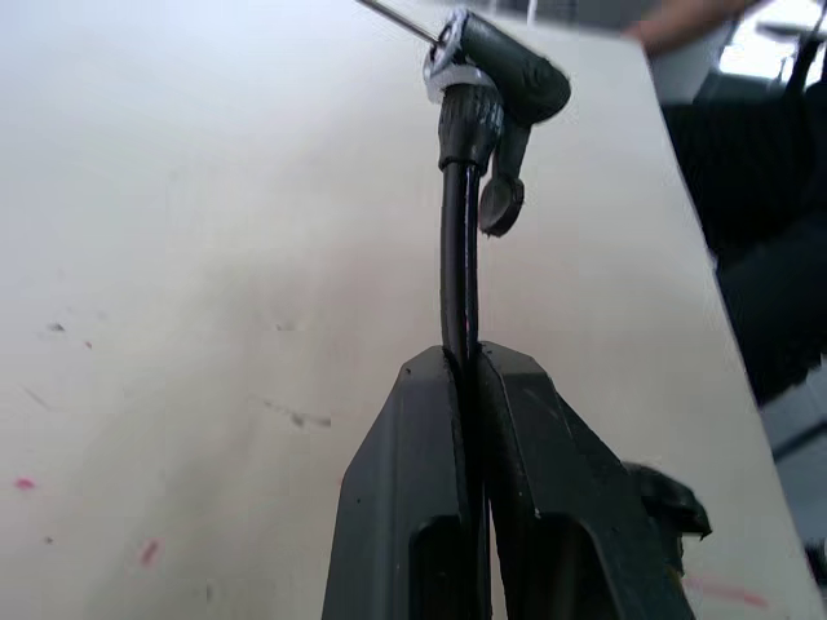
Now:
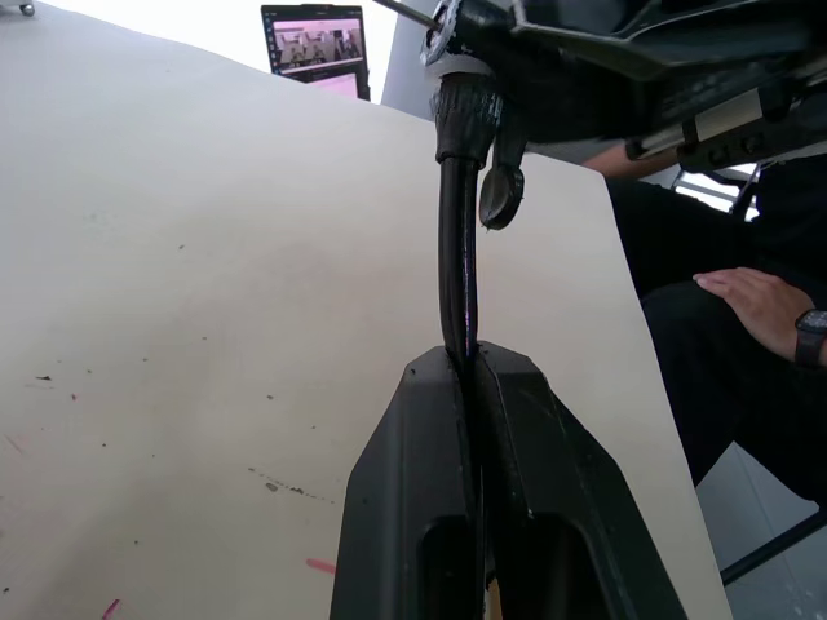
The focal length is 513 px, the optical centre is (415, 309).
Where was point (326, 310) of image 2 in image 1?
[341, 232]
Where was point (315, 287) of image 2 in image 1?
[329, 208]
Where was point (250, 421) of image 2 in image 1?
[268, 357]
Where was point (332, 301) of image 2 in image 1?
[347, 222]
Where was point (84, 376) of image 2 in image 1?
[96, 323]
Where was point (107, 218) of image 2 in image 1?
[104, 153]
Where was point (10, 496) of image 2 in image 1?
[37, 448]
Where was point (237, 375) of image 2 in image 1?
[251, 309]
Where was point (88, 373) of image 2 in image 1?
[100, 320]
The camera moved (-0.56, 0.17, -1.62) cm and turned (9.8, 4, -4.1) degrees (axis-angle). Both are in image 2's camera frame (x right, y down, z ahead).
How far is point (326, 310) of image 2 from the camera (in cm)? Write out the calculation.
In image 1: (341, 232)
Lens distortion: small
With the camera's turn undone = (341, 232) rotated by (-9.8, -4, 4.1) degrees = (308, 314)
Parallax in x = 308 − 326 = -18 px
Pixels from centre = 308 − 415 = -107 px
Depth = (focal length × move right − pixels from centre × move ahead) ÷ parallax = (513 × (-0.56) − (-107) × (-1.62)) ÷ (-18) = (-287.28 − 173.34) ÷ (-18) = -460.62 ÷ (-18) = 25.6 cm
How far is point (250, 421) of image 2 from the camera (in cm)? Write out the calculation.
In image 1: (268, 357)
Lens distortion: small
With the camera's turn undone = (268, 357) rotated by (-9.8, -4, 4.1) degrees = (217, 437)
Parallax in x = 217 − 250 = -33 px
Pixels from centre = 217 − 415 = -198 px
Depth = (focal length × move right − pixels from centre × move ahead) ÷ parallax = (513 × (-0.56) − (-198) × (-1.62)) ÷ (-33) = (-287.28 − 320.76) ÷ (-33) = -608.04 ÷ (-33) = 18.4 cm
